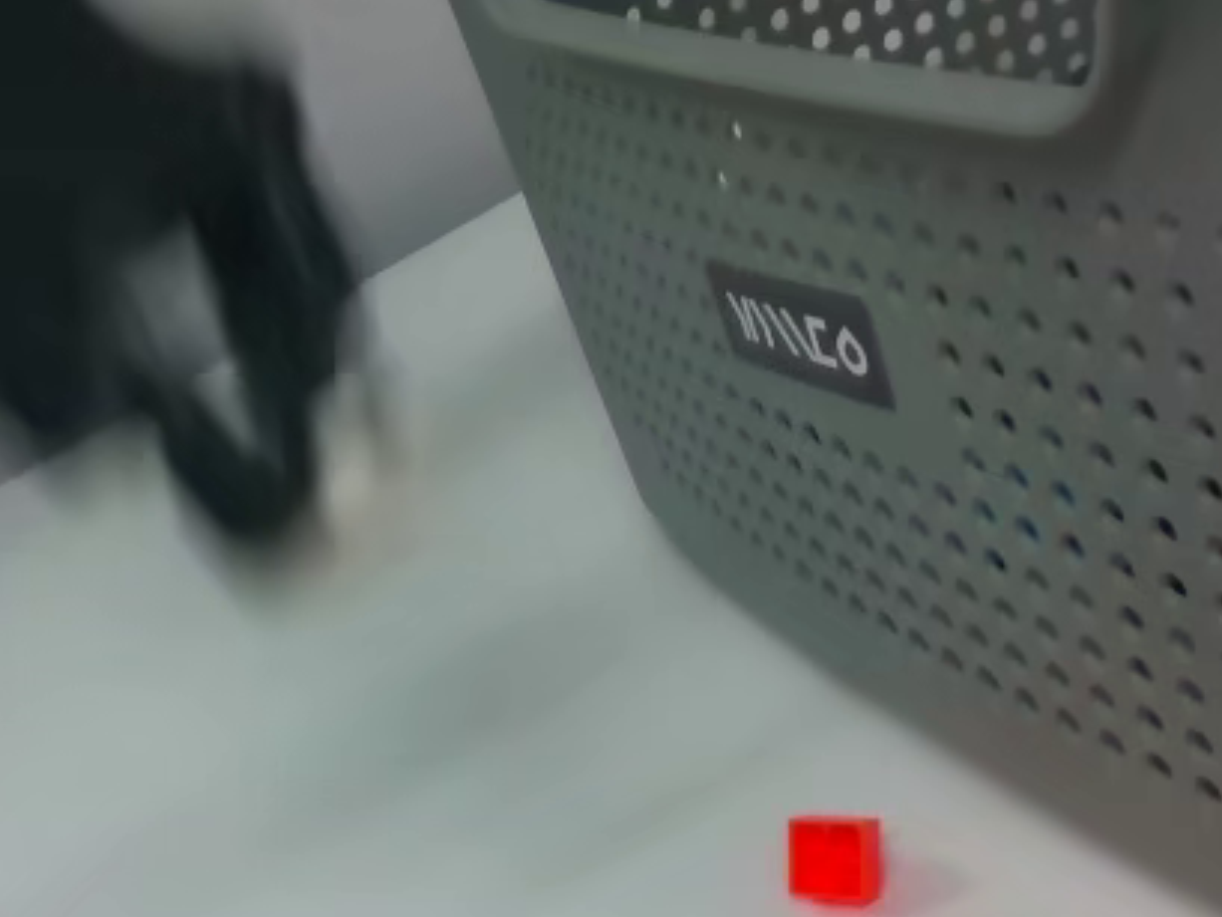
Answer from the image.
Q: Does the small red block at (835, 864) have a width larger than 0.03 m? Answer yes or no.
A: no
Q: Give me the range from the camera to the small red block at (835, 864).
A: 36.3 cm
